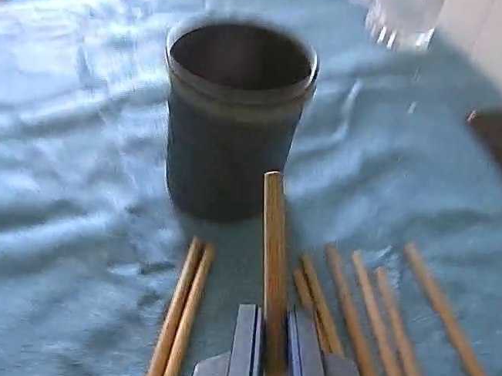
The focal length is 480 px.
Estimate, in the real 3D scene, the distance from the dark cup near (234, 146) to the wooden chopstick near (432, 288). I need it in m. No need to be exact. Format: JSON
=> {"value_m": 0.16}
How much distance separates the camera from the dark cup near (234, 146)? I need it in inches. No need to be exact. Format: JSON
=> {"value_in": 10}
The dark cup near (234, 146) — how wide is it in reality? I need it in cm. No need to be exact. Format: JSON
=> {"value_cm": 7}
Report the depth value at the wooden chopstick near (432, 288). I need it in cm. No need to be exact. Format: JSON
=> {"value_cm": 29}
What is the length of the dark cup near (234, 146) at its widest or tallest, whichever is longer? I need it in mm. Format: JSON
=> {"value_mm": 121}
